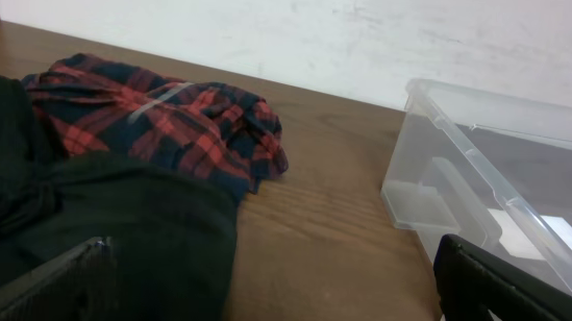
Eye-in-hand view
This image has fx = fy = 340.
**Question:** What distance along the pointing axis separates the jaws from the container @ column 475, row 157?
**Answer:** 14.2cm

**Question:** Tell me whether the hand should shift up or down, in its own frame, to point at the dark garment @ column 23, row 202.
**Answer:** down

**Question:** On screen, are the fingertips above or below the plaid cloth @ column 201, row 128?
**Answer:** below

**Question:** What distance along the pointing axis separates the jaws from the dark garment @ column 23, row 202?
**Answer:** 10.0cm

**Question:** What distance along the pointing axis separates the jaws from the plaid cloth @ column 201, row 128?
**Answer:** 21.8cm

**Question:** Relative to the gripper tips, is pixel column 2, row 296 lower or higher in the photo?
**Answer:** lower

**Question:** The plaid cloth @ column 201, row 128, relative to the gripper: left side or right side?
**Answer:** left

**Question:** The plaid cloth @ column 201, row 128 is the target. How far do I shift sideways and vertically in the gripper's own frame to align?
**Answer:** left by 6.2cm; down by 6.4cm

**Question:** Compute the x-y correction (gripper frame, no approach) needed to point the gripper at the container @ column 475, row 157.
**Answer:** right by 15.2cm; down by 5.1cm

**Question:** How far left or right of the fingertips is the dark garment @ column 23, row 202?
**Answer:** left by 15.4cm

